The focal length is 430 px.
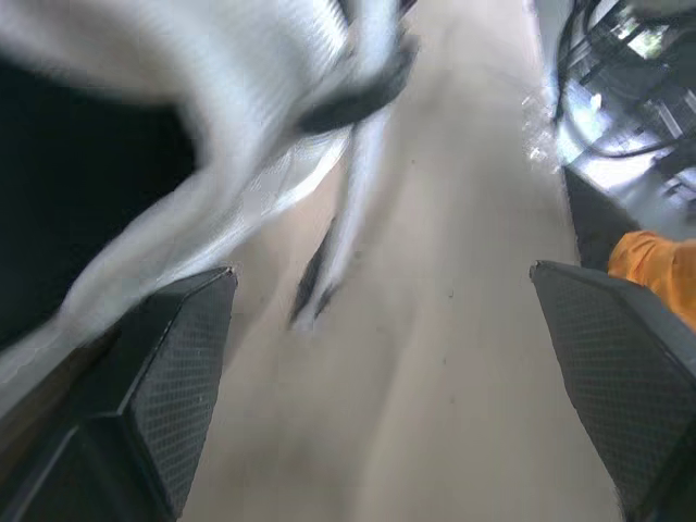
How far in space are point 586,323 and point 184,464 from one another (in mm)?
75

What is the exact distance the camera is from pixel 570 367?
0.272 feet

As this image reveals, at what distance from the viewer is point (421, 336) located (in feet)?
0.400

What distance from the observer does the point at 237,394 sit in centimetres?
8.7

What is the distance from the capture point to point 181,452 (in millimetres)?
68

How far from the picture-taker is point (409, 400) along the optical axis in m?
0.107

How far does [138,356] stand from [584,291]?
7.8 centimetres

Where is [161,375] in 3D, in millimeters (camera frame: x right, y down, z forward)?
(-28, 17, 63)

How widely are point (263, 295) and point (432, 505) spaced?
0.061m

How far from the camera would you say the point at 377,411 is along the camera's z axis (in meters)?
0.101

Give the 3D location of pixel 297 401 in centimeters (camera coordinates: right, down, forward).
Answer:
(-1.2, 3.1, 9.4)

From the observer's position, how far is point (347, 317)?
114 millimetres

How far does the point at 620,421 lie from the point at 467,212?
0.378ft

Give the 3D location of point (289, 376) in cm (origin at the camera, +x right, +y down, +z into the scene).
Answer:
(-1.4, 2.7, 9.6)

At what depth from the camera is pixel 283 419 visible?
0.294 feet

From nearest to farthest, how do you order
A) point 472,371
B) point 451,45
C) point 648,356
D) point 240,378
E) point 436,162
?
point 648,356 → point 240,378 → point 472,371 → point 436,162 → point 451,45

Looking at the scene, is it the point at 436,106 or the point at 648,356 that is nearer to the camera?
the point at 648,356

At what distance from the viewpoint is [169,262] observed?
0.084 m

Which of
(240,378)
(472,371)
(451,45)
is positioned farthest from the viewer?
(451,45)

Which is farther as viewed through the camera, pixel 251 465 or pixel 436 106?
pixel 436 106

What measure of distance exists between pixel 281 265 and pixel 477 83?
8.52 inches

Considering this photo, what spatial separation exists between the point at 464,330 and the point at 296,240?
2.30 inches

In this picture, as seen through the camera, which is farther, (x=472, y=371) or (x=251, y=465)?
(x=472, y=371)
